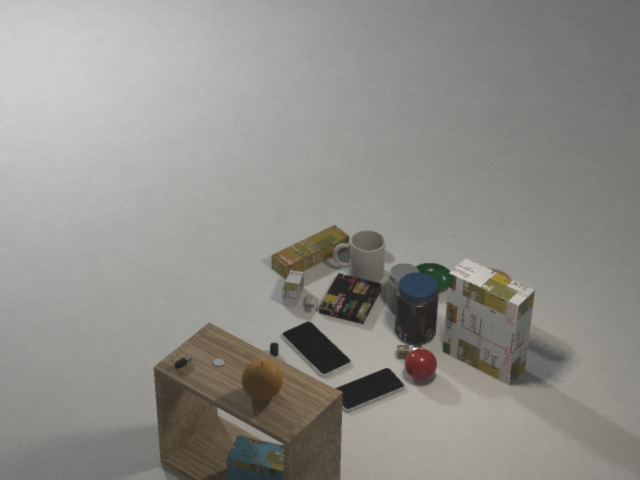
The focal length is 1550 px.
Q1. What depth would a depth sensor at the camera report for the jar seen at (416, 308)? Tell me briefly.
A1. It's roughly 10.4 feet from the lens.

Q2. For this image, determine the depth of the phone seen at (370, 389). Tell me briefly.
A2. It's about 10.2 feet away.

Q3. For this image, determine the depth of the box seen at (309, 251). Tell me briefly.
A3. It's 11.2 feet away.

